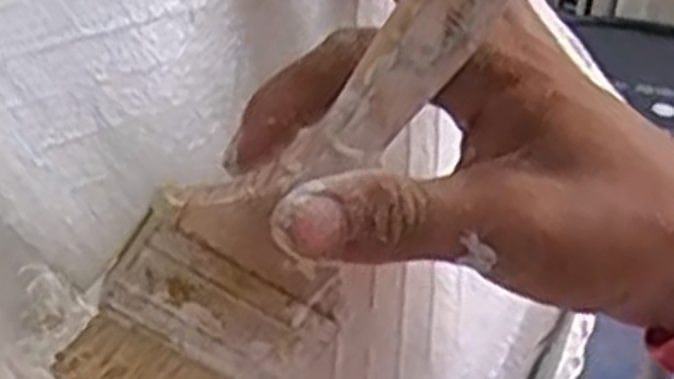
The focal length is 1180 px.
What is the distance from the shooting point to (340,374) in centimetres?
36.4

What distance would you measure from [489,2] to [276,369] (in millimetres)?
113

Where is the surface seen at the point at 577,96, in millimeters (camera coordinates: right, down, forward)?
(63, -24, 312)

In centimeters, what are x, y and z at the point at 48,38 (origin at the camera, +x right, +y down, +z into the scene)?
(-7.8, -4.1, 31.5)

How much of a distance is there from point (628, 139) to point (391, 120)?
2.39 inches

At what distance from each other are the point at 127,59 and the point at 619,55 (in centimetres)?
77.0

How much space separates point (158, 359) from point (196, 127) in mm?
74

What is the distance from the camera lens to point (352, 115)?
30.2 cm

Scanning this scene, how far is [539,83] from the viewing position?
312 millimetres

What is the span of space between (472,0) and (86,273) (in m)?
0.125

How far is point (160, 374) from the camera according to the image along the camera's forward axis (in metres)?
0.308

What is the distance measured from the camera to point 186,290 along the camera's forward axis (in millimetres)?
303

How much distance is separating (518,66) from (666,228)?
0.056 metres

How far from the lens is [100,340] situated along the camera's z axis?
11.76 inches

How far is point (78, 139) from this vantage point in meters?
0.319

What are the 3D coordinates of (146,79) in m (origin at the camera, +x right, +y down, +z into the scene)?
(-0.054, -0.031, 0.335)

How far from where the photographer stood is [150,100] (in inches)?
13.20

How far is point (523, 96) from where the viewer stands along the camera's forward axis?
31.1cm
